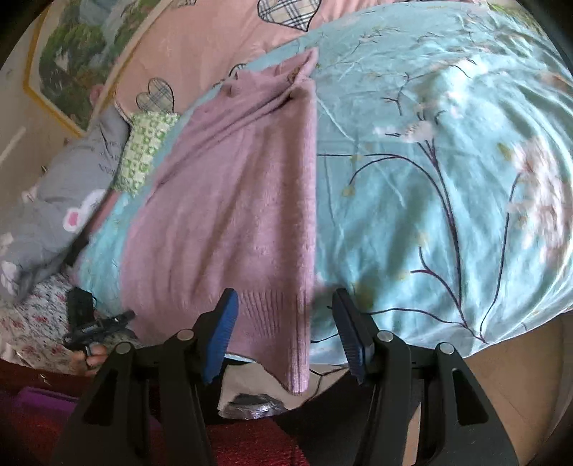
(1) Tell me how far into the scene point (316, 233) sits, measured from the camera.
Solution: The depth is 5.1 in.
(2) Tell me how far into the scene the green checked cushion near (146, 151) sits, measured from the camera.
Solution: The depth is 26.9 in.
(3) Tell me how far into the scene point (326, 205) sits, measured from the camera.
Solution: The depth is 5.2 in.
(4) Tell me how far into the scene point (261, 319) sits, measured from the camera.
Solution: The depth is 5.5 in.
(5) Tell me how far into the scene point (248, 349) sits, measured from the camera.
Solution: The depth is 5.7 in.
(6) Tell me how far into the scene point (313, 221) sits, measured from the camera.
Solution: The depth is 5.2 in.
